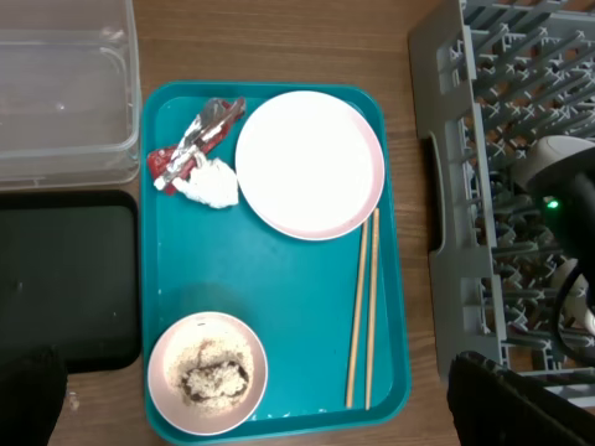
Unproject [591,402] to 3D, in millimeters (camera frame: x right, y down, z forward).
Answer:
(301, 184, 441)

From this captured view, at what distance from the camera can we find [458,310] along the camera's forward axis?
1.587 ft

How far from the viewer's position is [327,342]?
482mm

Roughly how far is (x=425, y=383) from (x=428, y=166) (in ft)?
0.910

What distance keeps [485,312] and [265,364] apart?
0.240m

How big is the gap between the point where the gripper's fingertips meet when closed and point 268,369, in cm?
38.9

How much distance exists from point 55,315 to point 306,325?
0.921 feet

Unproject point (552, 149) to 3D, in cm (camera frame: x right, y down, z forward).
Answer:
(29.0, -8.5, 48.8)

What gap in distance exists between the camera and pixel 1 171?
1.211ft

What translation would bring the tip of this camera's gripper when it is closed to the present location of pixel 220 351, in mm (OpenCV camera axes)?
(-74, 105, 334)

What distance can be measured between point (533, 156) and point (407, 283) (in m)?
0.208

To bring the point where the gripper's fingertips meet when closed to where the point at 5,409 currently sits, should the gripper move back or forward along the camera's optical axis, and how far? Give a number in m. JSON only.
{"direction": "back", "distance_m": 0.026}

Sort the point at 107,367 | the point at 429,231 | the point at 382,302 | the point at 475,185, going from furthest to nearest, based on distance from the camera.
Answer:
the point at 429,231 > the point at 382,302 > the point at 475,185 > the point at 107,367

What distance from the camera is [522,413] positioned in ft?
0.244

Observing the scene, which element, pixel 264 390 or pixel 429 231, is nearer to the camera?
pixel 264 390

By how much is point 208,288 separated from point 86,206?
0.167 metres

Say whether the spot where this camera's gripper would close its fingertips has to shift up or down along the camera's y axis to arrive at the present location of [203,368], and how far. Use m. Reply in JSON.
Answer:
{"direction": "down", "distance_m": 0.120}

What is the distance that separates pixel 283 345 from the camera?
0.467 metres

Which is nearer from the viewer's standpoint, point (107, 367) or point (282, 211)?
point (107, 367)

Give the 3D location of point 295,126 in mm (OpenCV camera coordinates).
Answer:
(-3, -120, 508)

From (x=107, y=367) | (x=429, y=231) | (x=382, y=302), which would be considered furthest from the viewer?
(x=429, y=231)

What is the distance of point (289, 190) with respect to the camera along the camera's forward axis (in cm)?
49.4

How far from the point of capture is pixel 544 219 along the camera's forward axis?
0.301 metres

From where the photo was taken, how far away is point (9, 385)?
70 mm

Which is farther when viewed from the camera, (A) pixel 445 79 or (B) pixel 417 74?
(B) pixel 417 74

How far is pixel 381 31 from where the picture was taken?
1.887ft

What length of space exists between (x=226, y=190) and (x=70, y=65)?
9.52 inches
